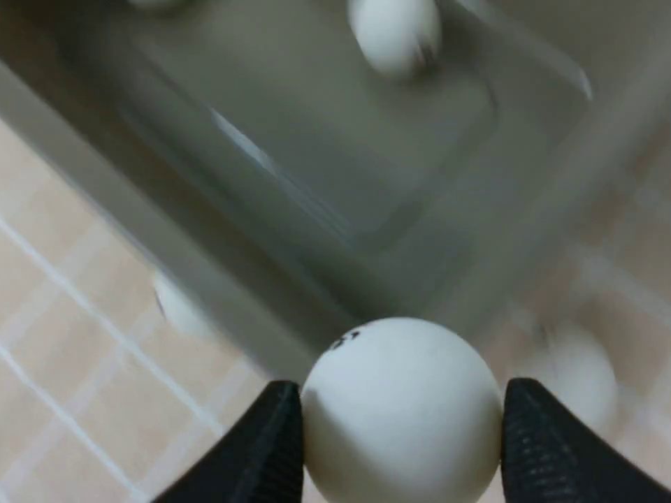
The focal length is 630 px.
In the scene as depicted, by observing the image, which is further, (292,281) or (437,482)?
(292,281)

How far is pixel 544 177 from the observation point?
0.191 m

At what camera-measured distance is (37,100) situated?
0.220 metres

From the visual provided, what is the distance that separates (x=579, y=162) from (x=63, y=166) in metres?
0.164

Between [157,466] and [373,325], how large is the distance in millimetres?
188

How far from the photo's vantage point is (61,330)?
0.295 meters

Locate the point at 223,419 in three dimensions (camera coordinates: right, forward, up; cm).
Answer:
(-4.8, 27.3, -7.2)

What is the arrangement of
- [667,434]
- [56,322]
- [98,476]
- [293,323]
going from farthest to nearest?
[56,322]
[98,476]
[667,434]
[293,323]

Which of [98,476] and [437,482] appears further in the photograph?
[98,476]

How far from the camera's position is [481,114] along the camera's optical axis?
11.68 inches

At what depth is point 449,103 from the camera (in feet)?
0.984

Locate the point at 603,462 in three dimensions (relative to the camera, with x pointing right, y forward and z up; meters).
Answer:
(0.035, 0.082, -0.028)

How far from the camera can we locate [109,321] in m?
0.293

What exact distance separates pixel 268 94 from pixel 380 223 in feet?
0.285

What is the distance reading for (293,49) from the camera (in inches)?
12.53

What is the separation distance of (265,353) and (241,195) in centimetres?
12.9

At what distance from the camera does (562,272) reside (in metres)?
0.274

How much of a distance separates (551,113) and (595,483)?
0.803 ft

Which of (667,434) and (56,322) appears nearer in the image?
(667,434)

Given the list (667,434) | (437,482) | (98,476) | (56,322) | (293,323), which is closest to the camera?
(437,482)

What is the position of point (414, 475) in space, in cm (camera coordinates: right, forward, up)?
(1.3, 10.0, -3.6)

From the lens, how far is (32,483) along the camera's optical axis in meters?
0.275

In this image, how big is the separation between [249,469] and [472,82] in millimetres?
254
